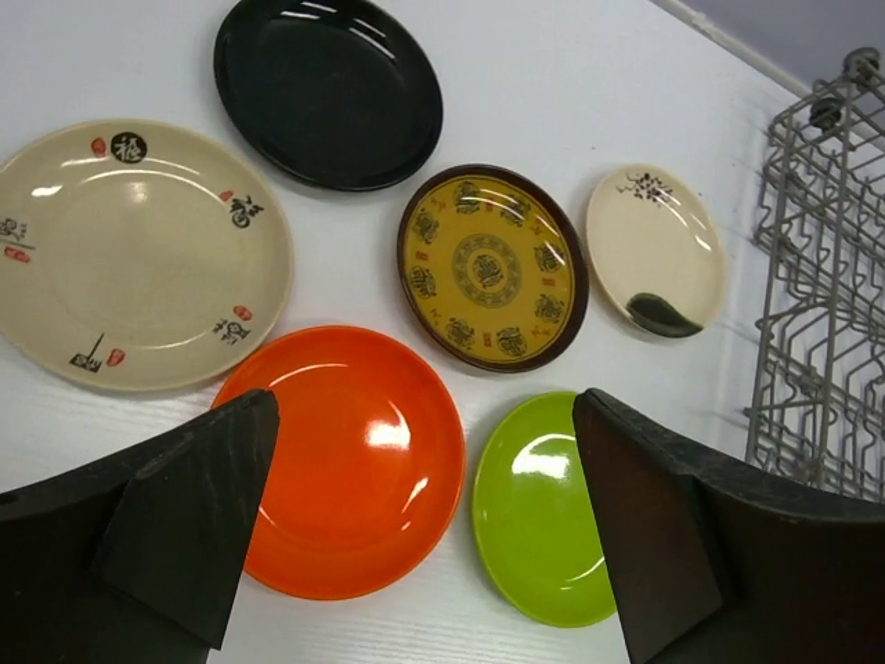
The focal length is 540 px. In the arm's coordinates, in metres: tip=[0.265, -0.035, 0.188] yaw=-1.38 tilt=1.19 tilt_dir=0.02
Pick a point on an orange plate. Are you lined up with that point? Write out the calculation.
Orange plate: pixel (353, 464)
Spot straight below the gripper: (311, 443)
Gap right in the image ≈ 0.024 m
Gap up in the image ≈ -0.012 m
Image right, in the arm's axes = (cos(yaw), sin(yaw)) = (cos(-1.38), sin(-1.38)) = (0.190, -0.982)
Image up, in the arm's axes = (-sin(yaw), cos(yaw)) = (0.982, 0.190)
Move = gap right × image right + gap up × image up = 0.024 × (0.190, -0.982) + (-0.012) × (0.982, 0.190) = (-0.007, -0.026) m
Target = tip + move = (0.265, -0.035) + (-0.007, -0.026) = (0.258, -0.061) m
Distance to move = √((-0.007)² + (-0.026)²) = 0.027 m
Lined up (within 0.02 m)? 0.027 ≥ 0.02, so no
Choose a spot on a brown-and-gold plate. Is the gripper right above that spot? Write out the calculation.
Brown-and-gold plate: pixel (491, 266)
Spot straight below the gripper: (311, 443)
Gap right in the image ≈ 0.117 m
Gap up in the image ≈ 0.126 m
Image right, in the arm's axes = (cos(yaw), sin(yaw)) = (cos(-1.38), sin(-1.38)) = (0.190, -0.982)
Image up, in the arm's axes = (-sin(yaw), cos(yaw)) = (0.982, 0.190)
Move = gap right × image right + gap up × image up = 0.117 × (0.190, -0.982) + 0.126 × (0.982, 0.190) = (0.146, -0.091) m
Target = tip + move = (0.265, -0.035) + (0.146, -0.091) = (0.411, -0.126) m
Distance to move = √(0.146² + (-0.091)²) = 0.172 m
Lined up (within 0.02 m)? 0.172 ≥ 0.02, so no
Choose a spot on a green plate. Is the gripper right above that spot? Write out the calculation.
Green plate: pixel (539, 512)
Spot straight below the gripper: (311, 443)
Gap right in the image ≈ 0.151 m
Gap up in the image ≈ -0.041 m
Image right, in the arm's axes = (cos(yaw), sin(yaw)) = (cos(-1.38), sin(-1.38)) = (0.190, -0.982)
Image up, in the arm's axes = (-sin(yaw), cos(yaw)) = (0.982, 0.190)
Move = gap right × image right + gap up × image up = 0.151 × (0.190, -0.982) + (-0.041) × (0.982, 0.190) = (-0.012, -0.156) m
Target = tip + move = (0.265, -0.035) + (-0.012, -0.156) = (0.253, -0.191) m
Distance to move = √((-0.012)² + (-0.156)²) = 0.156 m
Lined up (within 0.02 m)? 0.156 ≥ 0.02, so no
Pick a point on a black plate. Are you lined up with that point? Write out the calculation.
Black plate: pixel (329, 86)
Spot straight below the gripper: (311, 443)
Gap right in the image ≈ -0.005 m (measured parallel to the ground, though from here the point appears right of the landing spot)
Gap up in the image ≈ 0.230 m
Image right, in the arm's axes = (cos(yaw), sin(yaw)) = (cos(-1.38), sin(-1.38)) = (0.190, -0.982)
Image up, in the arm's axes = (-sin(yaw), cos(yaw)) = (0.982, 0.190)
Move = gap right × image right + gap up × image up = -0.005 × (0.190, -0.982) + 0.230 × (0.982, 0.190) = (0.225, 0.049) m
Target = tip + move = (0.265, -0.035) + (0.225, 0.049) = (0.490, 0.014) m
Distance to move = √(0.225² + 0.049²) = 0.230 m
Lined up (within 0.02 m)? 0.230 ≥ 0.02, so no
